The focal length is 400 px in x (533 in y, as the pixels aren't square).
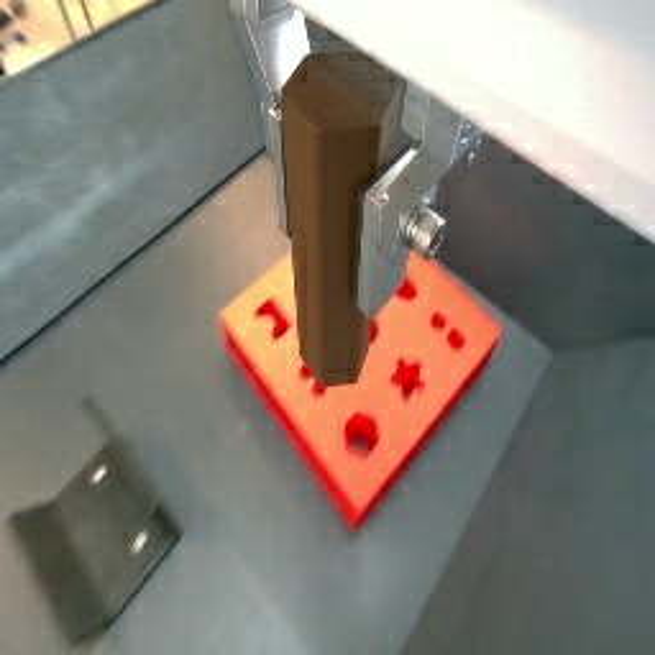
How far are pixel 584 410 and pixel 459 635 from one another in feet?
0.703

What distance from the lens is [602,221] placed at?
407 mm

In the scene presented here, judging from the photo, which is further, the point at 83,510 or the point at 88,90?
the point at 88,90

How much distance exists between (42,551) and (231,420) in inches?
7.74

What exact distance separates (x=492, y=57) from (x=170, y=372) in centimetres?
47.2

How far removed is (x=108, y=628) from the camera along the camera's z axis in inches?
14.45

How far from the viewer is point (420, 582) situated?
0.384 metres

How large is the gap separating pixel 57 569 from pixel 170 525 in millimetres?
100

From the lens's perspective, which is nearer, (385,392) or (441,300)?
(385,392)

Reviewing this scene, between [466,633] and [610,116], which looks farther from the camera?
[466,633]

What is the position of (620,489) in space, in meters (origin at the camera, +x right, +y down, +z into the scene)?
(0.249, 0.101, 0.328)

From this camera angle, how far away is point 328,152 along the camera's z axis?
0.111 metres

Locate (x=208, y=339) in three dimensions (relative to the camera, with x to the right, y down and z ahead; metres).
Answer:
(-0.141, 0.011, 0.506)

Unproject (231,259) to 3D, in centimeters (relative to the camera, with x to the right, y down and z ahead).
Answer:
(-12.5, -7.2, 56.4)

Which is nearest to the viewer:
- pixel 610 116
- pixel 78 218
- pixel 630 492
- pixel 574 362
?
pixel 610 116

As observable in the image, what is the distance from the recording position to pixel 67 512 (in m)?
0.405

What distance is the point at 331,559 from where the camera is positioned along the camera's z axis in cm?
39.3

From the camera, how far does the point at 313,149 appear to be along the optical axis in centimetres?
11.1

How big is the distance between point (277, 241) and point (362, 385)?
235 mm

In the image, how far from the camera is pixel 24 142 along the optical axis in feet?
1.639

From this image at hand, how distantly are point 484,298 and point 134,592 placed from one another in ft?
1.570

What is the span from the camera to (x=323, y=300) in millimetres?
148

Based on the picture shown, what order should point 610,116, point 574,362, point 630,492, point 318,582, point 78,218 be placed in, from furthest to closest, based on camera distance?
point 78,218 → point 574,362 → point 318,582 → point 630,492 → point 610,116
